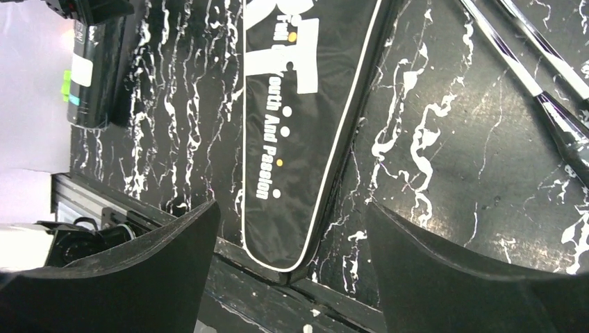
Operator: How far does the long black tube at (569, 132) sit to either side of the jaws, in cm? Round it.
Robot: My estimate is 21 cm right.
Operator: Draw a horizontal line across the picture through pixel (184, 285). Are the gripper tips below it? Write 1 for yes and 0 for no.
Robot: 0.
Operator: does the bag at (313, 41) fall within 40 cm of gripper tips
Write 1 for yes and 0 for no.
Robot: 1
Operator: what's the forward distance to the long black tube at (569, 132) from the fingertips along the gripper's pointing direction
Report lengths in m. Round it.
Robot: Estimated 0.09 m.
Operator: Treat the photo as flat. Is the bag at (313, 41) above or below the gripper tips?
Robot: The bag at (313, 41) appears above the gripper tips in the photo.
